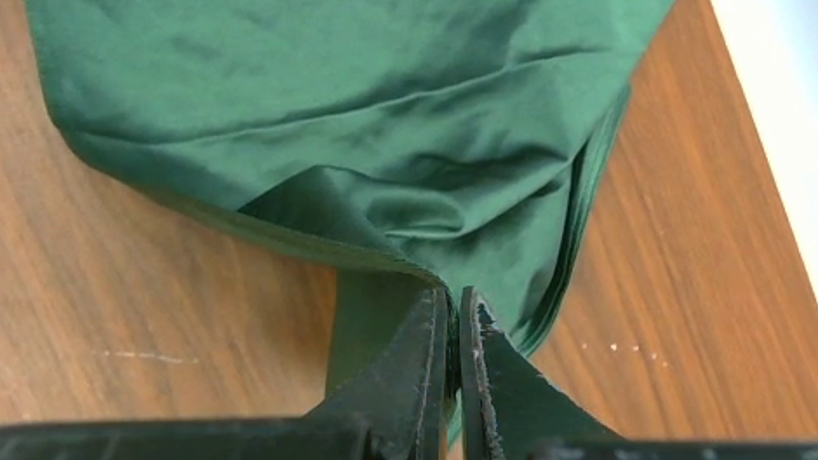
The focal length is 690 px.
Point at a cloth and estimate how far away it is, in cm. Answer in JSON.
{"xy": [348, 25], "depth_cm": 34.4}
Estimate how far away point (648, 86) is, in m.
0.399
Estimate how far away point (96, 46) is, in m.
0.306
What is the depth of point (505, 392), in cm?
8.9
